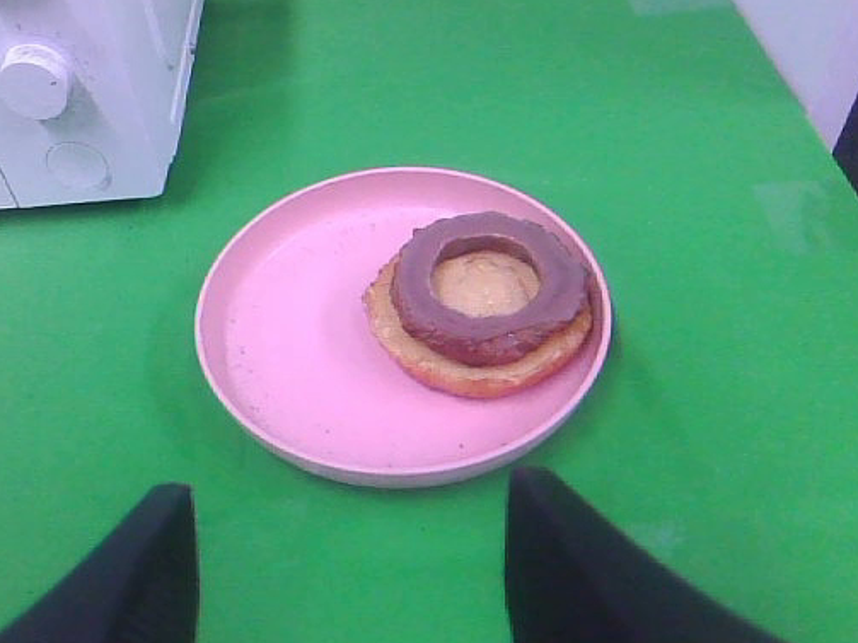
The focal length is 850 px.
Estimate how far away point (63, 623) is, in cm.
8.1
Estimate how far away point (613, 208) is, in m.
0.519
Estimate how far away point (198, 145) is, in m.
0.589
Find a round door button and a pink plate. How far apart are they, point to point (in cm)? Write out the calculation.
Round door button: pixel (33, 79), depth ≈ 44.0 cm
Pink plate: pixel (294, 362), depth ≈ 45.4 cm
Difference in the image plane ≈ 19.7 cm
Depth difference = 45.4 − 44.0 = 1.4 cm
Total distance = √(difference in the image plane² + depth difference²) = √(19.7² + 1.4²) = 19.7 cm
